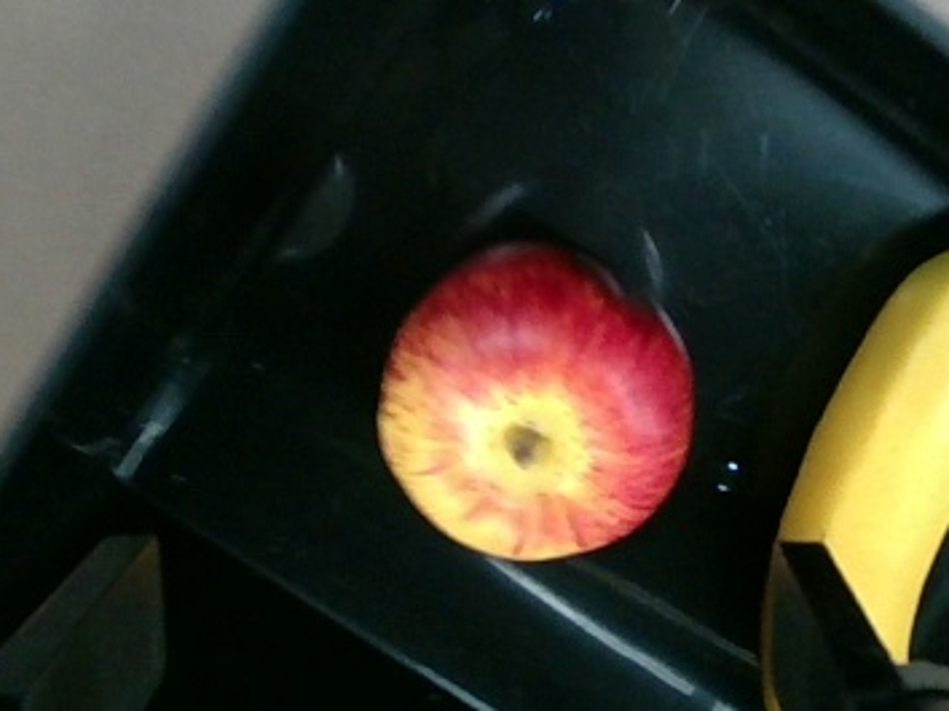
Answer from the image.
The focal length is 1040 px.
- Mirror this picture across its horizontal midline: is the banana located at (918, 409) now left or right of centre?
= right
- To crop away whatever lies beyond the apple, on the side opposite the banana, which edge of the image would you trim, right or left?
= left
